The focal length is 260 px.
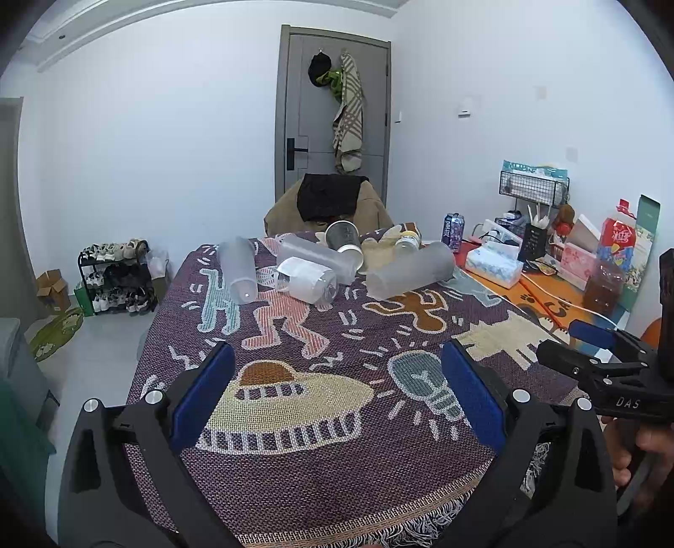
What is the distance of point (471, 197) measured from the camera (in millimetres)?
1216

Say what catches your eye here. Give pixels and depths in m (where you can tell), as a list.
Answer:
- grey cup (343, 243): 0.582 m
- white-labelled cup (306, 280): 0.432 m
- clear cup (320, 257)
- large frosted cup (411, 270): 0.486 m
- patterned tablecloth (320, 455): 0.202 m

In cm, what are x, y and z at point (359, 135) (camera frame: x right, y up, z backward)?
(15.5, 96.0, -166.6)

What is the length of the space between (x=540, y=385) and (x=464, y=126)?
1353 millimetres

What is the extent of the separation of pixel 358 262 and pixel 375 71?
6.257ft

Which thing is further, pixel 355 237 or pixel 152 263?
pixel 152 263

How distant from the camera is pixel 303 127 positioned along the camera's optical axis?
1.668 m

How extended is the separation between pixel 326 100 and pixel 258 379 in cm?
192.7

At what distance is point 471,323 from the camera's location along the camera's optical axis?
0.403 m

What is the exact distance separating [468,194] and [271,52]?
1669 millimetres

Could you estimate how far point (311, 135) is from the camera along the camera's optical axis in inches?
67.26

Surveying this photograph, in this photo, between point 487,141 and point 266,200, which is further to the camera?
point 266,200

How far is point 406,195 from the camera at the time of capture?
181.3cm

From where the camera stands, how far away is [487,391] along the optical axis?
0.070 metres

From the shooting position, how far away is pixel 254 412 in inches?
9.48

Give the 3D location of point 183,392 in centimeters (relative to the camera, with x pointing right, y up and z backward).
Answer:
(-5.2, -4.2, -7.0)

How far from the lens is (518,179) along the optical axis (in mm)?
757

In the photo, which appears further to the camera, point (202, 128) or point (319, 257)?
point (202, 128)
